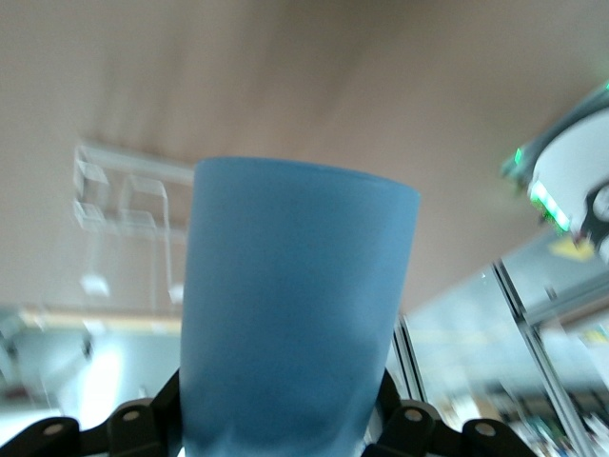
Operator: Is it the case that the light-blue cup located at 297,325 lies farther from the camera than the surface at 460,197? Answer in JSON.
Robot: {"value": false}
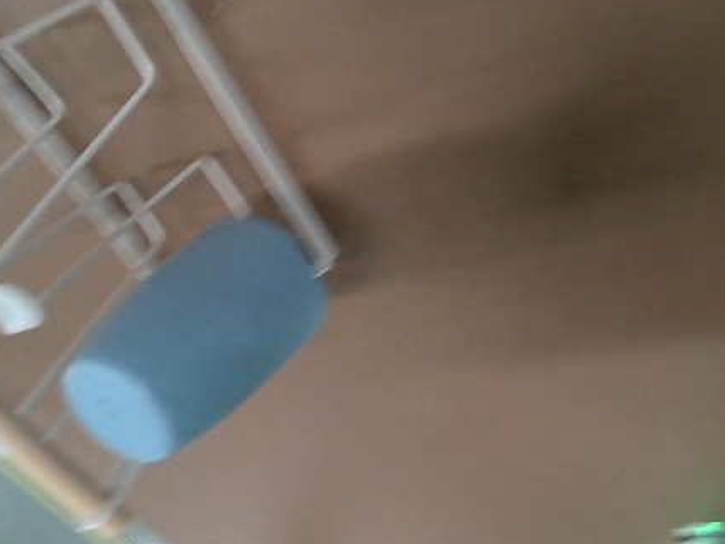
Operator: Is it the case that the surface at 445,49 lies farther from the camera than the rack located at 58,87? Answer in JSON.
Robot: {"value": false}
